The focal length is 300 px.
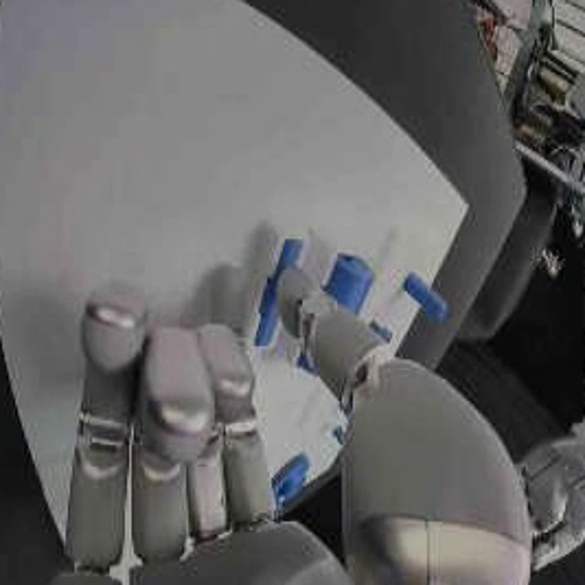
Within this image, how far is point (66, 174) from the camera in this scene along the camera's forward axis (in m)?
0.077

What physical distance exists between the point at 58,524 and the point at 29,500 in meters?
0.029

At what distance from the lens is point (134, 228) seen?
0.332 ft

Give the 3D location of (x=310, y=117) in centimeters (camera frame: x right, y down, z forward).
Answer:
(0.8, -6.5, 13.0)

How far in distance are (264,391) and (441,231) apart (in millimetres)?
218

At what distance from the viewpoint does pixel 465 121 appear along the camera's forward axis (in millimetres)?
228

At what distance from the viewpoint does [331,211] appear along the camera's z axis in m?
0.166

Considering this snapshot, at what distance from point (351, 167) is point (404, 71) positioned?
6.2cm

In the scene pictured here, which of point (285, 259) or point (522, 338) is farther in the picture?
point (522, 338)

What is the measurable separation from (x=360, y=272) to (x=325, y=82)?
0.082 meters

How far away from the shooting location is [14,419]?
8.9cm

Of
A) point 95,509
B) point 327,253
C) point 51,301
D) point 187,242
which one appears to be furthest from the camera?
point 327,253

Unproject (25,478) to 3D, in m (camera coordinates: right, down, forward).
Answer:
(-0.141, 0.072, 0.101)

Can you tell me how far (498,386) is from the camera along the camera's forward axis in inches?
89.77

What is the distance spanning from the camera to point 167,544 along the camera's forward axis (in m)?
0.068

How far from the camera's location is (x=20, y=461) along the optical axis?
3.81 inches

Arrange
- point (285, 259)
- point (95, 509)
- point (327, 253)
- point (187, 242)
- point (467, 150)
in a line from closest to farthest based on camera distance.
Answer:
1. point (95, 509)
2. point (187, 242)
3. point (285, 259)
4. point (327, 253)
5. point (467, 150)

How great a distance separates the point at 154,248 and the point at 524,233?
150.3 cm

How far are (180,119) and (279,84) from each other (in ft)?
0.140

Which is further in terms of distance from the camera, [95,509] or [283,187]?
[283,187]

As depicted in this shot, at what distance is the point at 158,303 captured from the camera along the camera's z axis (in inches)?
4.76

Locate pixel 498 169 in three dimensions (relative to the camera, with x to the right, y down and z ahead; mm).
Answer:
(279, -144, 342)

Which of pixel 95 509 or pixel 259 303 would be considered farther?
pixel 259 303
